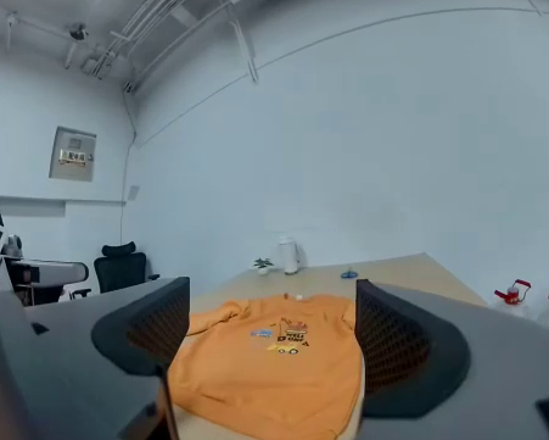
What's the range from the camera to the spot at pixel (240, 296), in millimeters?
~743 mm
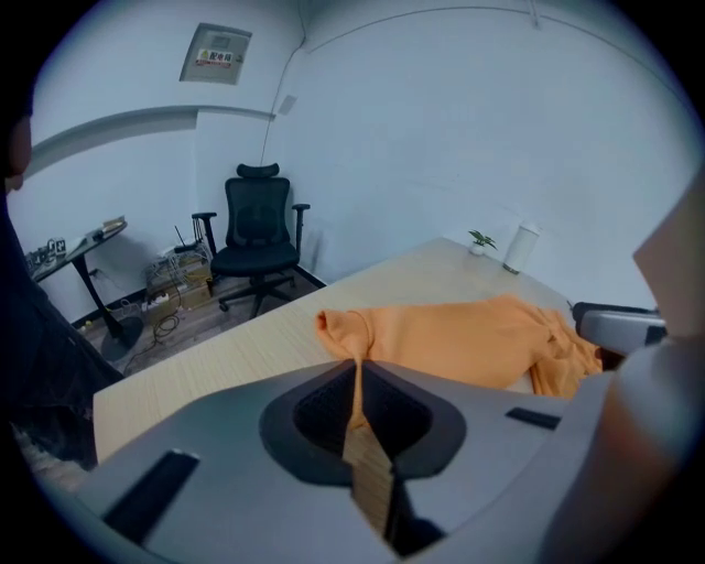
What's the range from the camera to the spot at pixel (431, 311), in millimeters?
~200 mm
